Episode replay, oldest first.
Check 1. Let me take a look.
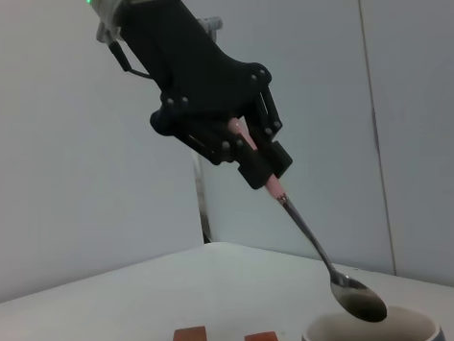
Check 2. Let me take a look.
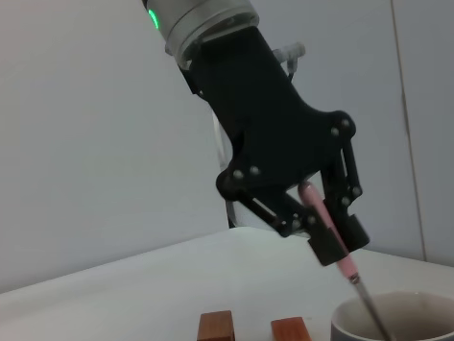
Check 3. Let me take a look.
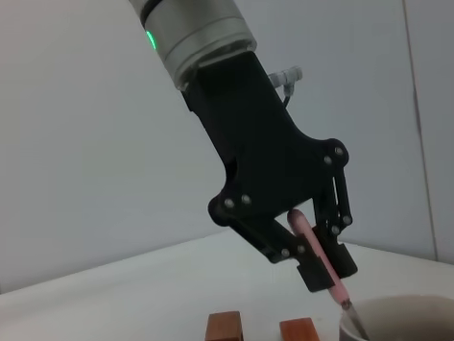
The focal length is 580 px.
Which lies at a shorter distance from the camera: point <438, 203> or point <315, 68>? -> point <438, 203>
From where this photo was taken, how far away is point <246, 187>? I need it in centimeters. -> 32.4 cm
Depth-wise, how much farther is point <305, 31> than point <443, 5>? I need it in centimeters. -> 19.1 cm
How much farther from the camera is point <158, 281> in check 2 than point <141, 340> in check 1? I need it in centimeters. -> 15.9 cm
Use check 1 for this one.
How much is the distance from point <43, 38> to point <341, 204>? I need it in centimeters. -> 51.3 cm
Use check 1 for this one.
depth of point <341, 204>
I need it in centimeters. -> 78.0 cm
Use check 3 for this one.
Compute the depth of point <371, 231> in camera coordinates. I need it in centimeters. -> 79.0 cm
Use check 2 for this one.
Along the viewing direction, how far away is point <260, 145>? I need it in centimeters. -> 31.4 cm
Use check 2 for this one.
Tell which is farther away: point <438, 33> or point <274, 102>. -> point <438, 33>
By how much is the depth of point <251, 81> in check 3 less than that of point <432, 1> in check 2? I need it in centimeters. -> 30.3 cm
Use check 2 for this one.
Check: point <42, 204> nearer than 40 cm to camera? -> nope
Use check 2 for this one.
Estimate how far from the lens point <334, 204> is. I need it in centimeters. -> 33.5 cm
